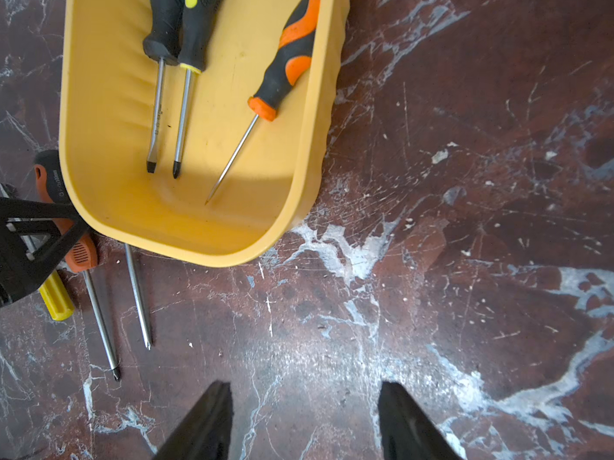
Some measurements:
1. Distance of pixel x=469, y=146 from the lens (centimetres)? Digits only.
17
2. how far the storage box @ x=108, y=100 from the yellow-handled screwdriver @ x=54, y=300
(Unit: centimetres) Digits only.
19
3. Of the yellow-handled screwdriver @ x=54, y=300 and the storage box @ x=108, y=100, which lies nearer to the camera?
storage box
